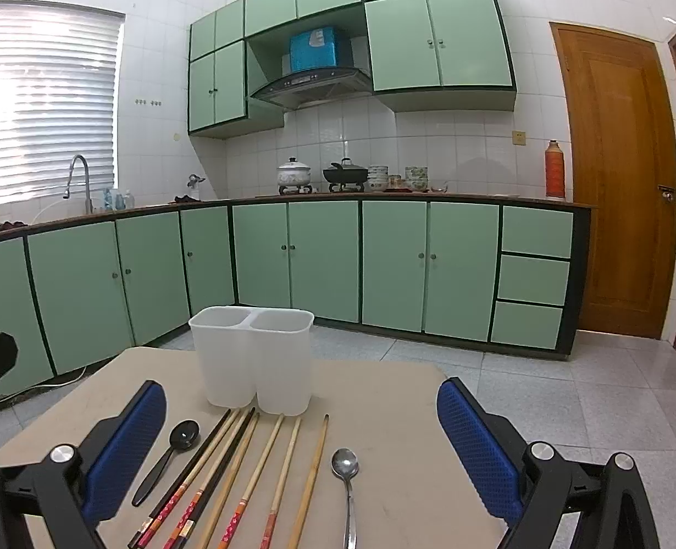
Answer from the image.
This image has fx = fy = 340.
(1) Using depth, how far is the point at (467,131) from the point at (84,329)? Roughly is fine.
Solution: The distance is about 243 cm.
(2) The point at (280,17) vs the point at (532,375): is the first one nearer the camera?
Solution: Nope
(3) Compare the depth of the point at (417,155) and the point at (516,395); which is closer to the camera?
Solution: The point at (516,395), by the look of it.
